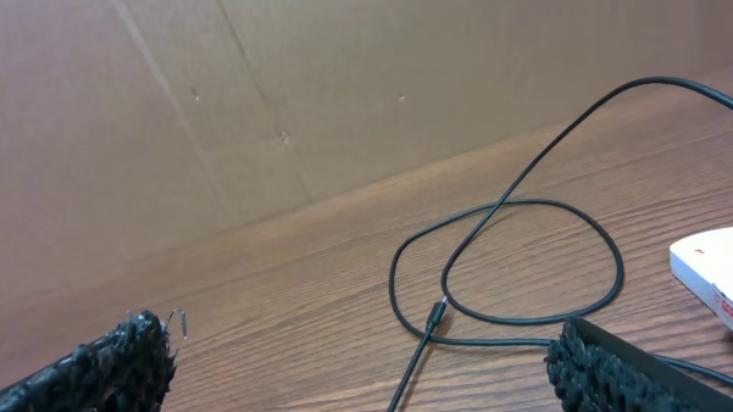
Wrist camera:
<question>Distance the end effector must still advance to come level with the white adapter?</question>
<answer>Still 15.5 centimeters.</answer>
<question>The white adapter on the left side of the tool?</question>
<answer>no</answer>
